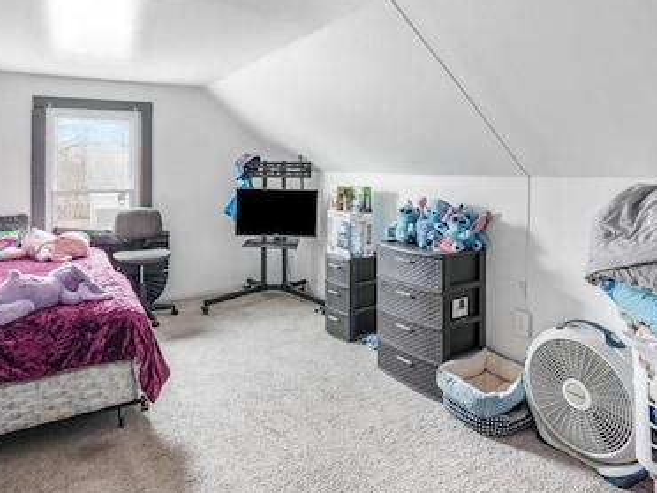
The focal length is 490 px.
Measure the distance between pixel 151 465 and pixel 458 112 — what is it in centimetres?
237

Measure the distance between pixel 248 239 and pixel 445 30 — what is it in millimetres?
3369

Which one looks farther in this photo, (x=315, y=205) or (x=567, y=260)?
(x=315, y=205)

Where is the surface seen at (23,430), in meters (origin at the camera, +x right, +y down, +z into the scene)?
(-1.54, 0.92, 2.56)

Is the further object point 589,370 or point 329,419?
point 329,419

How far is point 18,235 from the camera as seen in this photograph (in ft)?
12.9

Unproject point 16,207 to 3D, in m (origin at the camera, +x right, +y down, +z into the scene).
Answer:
(-2.68, -0.35, 4.19)

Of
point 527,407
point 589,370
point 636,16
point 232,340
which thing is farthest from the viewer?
point 232,340

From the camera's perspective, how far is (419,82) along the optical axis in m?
2.68

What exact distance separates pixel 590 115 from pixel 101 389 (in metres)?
2.68

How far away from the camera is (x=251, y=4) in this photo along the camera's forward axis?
2396mm

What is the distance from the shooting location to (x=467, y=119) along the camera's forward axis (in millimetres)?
2750

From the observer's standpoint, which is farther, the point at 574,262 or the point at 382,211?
the point at 382,211

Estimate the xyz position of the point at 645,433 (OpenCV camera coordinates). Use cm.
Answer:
(111, 65, 178)

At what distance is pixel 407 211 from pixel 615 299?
65.7 inches

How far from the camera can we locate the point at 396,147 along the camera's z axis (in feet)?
11.6

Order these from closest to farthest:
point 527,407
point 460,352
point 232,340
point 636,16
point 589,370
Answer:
point 636,16, point 589,370, point 527,407, point 460,352, point 232,340

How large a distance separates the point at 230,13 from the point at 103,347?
6.01 ft

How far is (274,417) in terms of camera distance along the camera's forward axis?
107 inches

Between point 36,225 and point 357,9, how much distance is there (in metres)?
3.44

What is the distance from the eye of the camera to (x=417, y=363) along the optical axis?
3057 mm

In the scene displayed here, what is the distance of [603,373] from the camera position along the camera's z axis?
6.95ft

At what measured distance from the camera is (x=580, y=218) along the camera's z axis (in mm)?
2667
